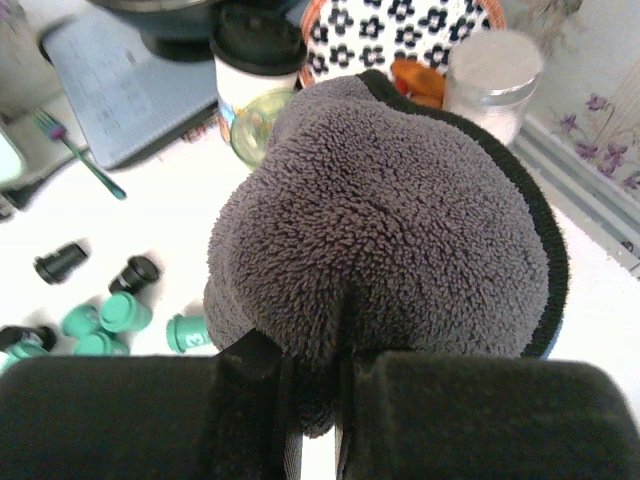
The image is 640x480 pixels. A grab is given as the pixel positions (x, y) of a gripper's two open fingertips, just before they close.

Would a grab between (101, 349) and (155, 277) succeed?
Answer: No

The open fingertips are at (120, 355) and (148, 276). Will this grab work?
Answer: No

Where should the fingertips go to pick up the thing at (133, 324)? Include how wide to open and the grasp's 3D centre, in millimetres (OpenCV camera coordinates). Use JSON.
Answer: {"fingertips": [[126, 291], [146, 344]], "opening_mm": 64, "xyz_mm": [-184, 73, 384]}

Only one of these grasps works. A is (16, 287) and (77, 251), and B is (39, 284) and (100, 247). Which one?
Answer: B

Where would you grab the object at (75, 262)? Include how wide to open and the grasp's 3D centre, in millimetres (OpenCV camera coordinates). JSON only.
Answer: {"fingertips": [[56, 247], [78, 290]], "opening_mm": 69, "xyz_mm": [-282, 28, 428]}

